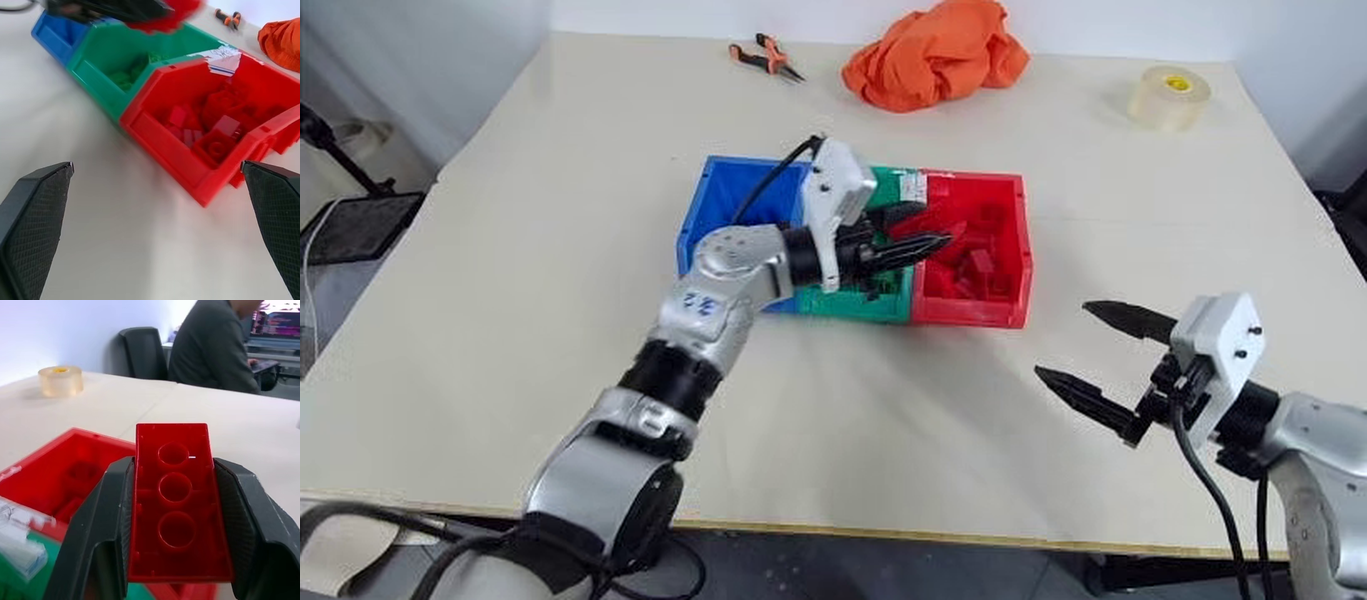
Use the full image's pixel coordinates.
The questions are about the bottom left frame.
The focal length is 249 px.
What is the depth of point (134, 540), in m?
0.077
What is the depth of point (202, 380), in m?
0.956
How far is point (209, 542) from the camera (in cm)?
7.8
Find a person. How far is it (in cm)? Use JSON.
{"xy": [218, 344], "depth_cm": 85.0}
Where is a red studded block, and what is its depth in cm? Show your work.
Pixel: (177, 506)
Opposite edges: (180, 423), (180, 582)
Span in the image = 582 - 423 = 159 px
Actual span: about 5.8 cm
Depth = focal length * actual span / span in the image = 249 * 5.8 / 159 = 9.1 cm
